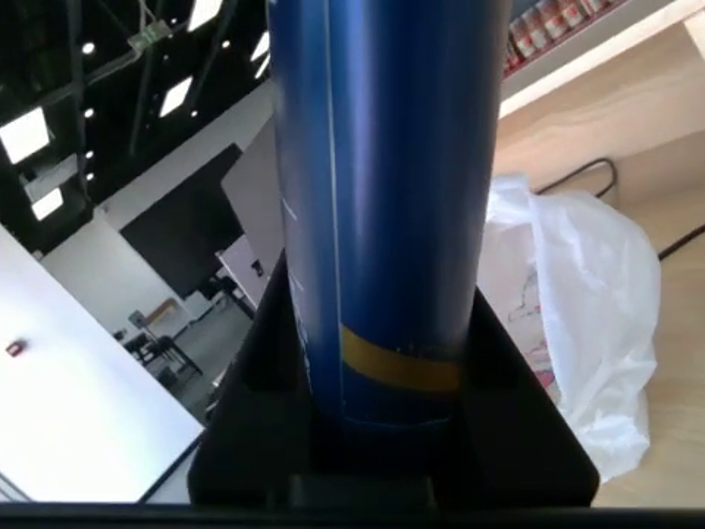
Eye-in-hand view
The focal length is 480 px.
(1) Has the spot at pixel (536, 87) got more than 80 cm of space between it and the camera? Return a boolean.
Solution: False
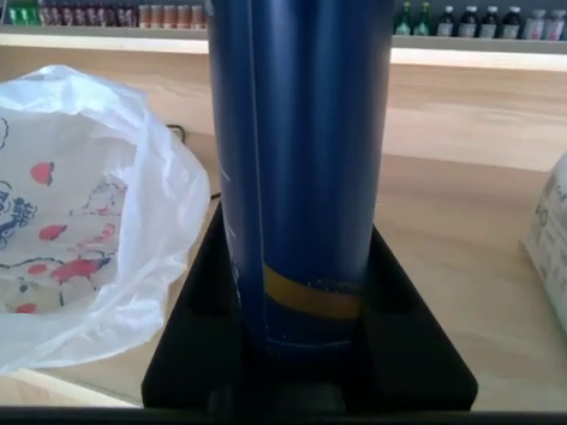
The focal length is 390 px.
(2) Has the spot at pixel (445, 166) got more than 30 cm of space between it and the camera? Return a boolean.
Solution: True
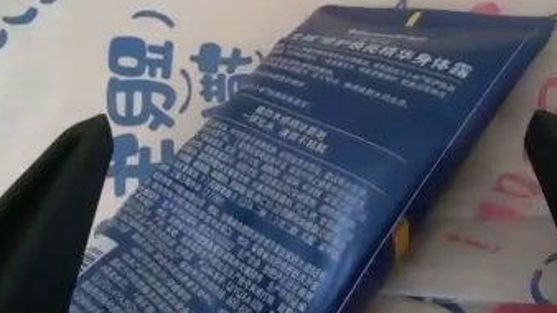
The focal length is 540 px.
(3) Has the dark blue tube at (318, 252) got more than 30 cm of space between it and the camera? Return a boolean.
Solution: False
